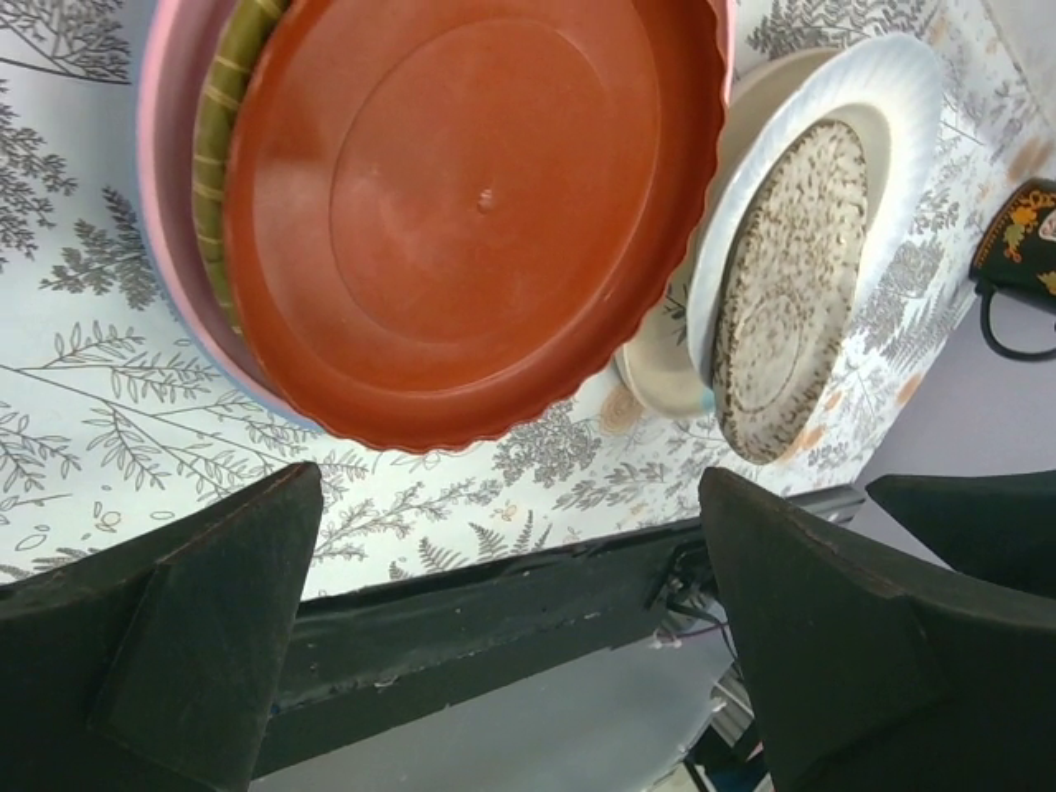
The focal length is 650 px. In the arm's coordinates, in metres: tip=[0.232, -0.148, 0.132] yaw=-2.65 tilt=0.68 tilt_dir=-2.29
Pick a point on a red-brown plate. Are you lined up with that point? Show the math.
Red-brown plate: at (467, 180)
Going straight down, the gripper lands at: (347, 326)
Gap right in the picture: about 0.045 m
Gap up in the picture: about 0.037 m
Picture right, in the arm's axes = (cos(yaw), sin(yaw)) = (cos(-2.65), sin(-2.65)) = (-0.882, -0.472)
Picture up, in the arm's axes = (-sin(yaw), cos(yaw)) = (0.472, -0.882)
Move = gap right * picture right + gap up * picture up = 0.045 * (-0.882, -0.472) + 0.037 * (0.472, -0.882) = (-0.022, -0.054) m
New position = tip + move = (0.232, -0.148) + (-0.022, -0.054) = (0.210, -0.202) m
Distance to move = sqrt((-0.022)^2 + (-0.054)^2) = 0.058 m
Lined up (within 0.02 m)? 0.058 >= 0.02, so no
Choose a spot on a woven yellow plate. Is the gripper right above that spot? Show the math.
Woven yellow plate: at (225, 94)
Going straight down, the gripper lands at: (347, 326)
Gap right in the picture: about -0.023 m
Gap up in the picture: about 0.072 m
Picture right, in the arm's axes = (cos(yaw), sin(yaw)) = (cos(-2.65), sin(-2.65)) = (-0.882, -0.472)
Picture up, in the arm's axes = (-sin(yaw), cos(yaw)) = (0.472, -0.882)
Move = gap right * picture right + gap up * picture up = -0.023 * (-0.882, -0.472) + 0.072 * (0.472, -0.882) = (0.054, -0.053) m
New position = tip + move = (0.232, -0.148) + (0.054, -0.053) = (0.286, -0.201) m
Distance to move = sqrt(0.054^2 + (-0.053)^2) = 0.076 m
Lined up (within 0.02 m)? 0.076 >= 0.02, so no
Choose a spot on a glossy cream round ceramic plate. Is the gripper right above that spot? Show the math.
Glossy cream round ceramic plate: at (881, 86)
Going straight down, the gripper lands at: (347, 326)
Gap right in the picture: about 0.257 m
Gap up in the picture: about 0.043 m
Picture right, in the arm's axes = (cos(yaw), sin(yaw)) = (cos(-2.65), sin(-2.65)) = (-0.882, -0.472)
Picture up, in the arm's axes = (-sin(yaw), cos(yaw)) = (0.472, -0.882)
Move = gap right * picture right + gap up * picture up = 0.257 * (-0.882, -0.472) + 0.043 * (0.472, -0.882) = (-0.206, -0.159) m
New position = tip + move = (0.232, -0.148) + (-0.206, -0.159) = (0.026, -0.307) m
Distance to move = sqrt((-0.206)^2 + (-0.159)^2) = 0.260 m
Lined up (within 0.02 m)? 0.260 >= 0.02, so no
